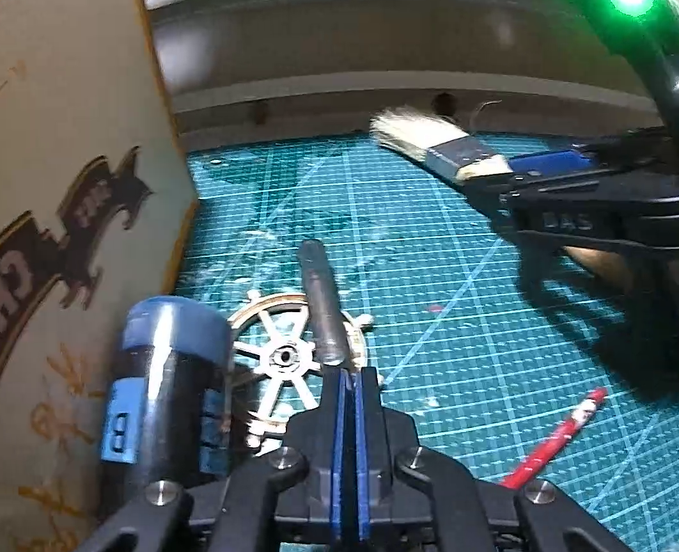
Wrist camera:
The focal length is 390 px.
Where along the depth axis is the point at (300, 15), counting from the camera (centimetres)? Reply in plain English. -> Along the camera's viewing axis, the point at (300, 15) is 25.0 centimetres out.
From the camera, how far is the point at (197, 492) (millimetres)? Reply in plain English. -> The camera is separated from the point at (197, 492) by 74 millimetres.
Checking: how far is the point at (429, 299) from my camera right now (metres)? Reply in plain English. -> From where the picture was taken, the point at (429, 299) is about 0.171 metres away.
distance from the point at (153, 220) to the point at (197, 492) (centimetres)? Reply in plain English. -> The 3D distance between the point at (153, 220) and the point at (197, 492) comes to 12.3 centimetres.
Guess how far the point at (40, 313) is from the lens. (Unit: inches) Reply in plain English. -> From the lens, the point at (40, 313) is about 3.3 inches away.
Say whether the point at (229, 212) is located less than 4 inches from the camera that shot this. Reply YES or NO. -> NO.
